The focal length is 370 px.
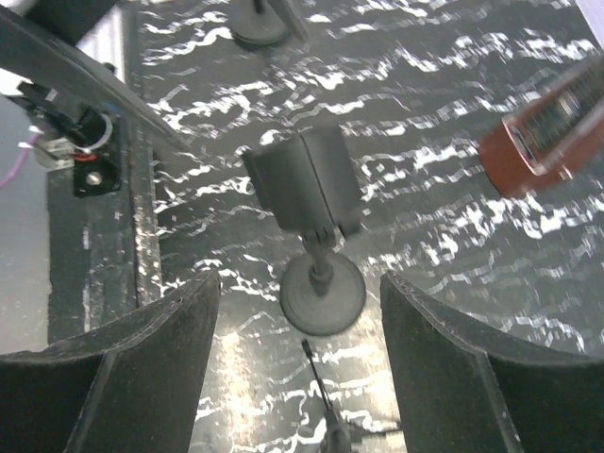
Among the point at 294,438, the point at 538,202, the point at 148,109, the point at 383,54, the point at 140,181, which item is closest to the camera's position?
the point at 148,109

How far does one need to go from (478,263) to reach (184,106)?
1.587 ft

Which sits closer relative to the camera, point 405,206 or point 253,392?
point 253,392

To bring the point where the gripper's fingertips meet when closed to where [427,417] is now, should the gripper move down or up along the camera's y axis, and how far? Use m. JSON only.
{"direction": "down", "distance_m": 0.028}

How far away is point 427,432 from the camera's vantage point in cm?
9.3

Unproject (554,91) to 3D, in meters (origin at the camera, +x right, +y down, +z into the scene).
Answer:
(0.271, -0.150, 0.393)

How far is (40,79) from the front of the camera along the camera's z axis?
0.500 ft

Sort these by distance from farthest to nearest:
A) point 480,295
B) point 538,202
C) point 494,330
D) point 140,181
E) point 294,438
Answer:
point 140,181 → point 538,202 → point 480,295 → point 294,438 → point 494,330

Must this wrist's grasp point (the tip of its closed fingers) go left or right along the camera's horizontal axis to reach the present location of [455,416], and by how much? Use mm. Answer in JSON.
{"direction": "right", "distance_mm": 33}

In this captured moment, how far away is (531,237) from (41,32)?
53.1cm

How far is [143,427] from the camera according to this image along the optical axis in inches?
3.14

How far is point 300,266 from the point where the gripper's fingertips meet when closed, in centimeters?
33.7

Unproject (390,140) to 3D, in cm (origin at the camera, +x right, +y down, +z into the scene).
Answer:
(12.7, -13.0, 53.4)

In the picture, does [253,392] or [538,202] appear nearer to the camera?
[253,392]

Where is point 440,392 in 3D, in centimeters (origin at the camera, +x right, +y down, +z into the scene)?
(3.2, 3.7, 8.5)

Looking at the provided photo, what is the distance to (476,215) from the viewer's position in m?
0.493

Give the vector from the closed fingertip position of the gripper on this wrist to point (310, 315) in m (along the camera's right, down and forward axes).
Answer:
(0.011, 0.088, 0.317)

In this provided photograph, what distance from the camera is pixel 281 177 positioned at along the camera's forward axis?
6.18 inches

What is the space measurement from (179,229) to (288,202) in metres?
0.390

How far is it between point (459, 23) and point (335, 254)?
0.432m

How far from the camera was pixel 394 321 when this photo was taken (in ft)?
0.416

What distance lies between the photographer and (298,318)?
0.466m

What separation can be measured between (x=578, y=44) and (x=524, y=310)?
1.400 ft

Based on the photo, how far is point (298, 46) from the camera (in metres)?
0.594

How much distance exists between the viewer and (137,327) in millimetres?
88

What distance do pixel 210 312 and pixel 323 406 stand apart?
0.352 meters

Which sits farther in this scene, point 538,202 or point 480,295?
point 538,202
